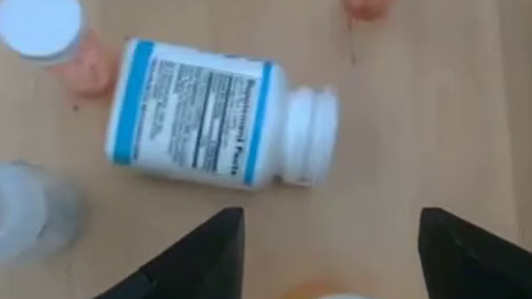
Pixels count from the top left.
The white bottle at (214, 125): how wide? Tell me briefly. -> Measured across, the white bottle at (214, 125) comes to 4.8cm.
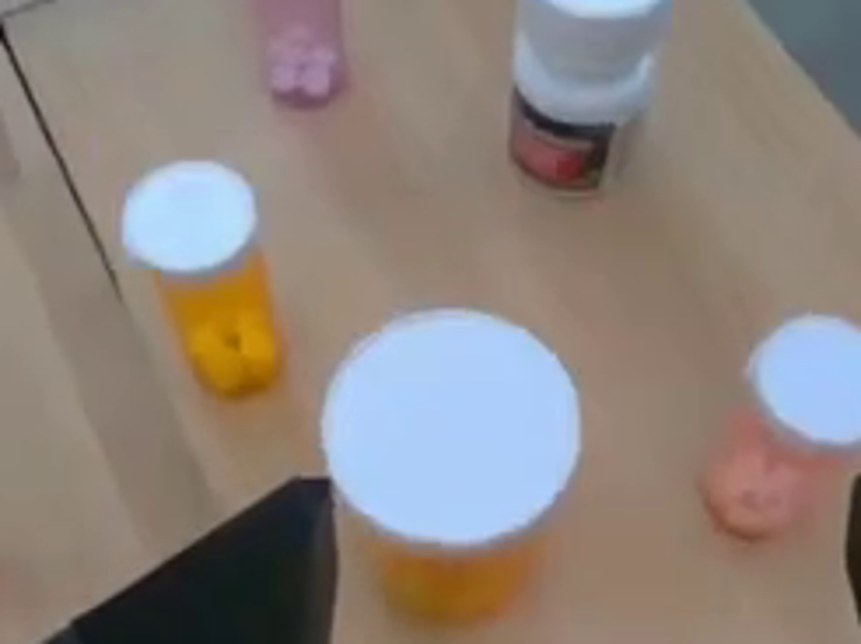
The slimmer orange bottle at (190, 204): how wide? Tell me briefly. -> Measured across, the slimmer orange bottle at (190, 204) comes to 2.2cm.
